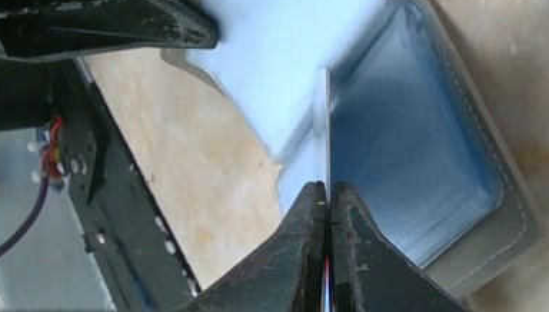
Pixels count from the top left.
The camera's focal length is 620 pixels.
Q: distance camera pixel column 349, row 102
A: 19.2 cm
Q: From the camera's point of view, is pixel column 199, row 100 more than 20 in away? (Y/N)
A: N
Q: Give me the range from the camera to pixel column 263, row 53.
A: 22.8 cm
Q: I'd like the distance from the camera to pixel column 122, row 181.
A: 42.8 cm
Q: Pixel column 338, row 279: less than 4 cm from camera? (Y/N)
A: N
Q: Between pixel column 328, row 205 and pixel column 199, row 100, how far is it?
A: 19.9 cm
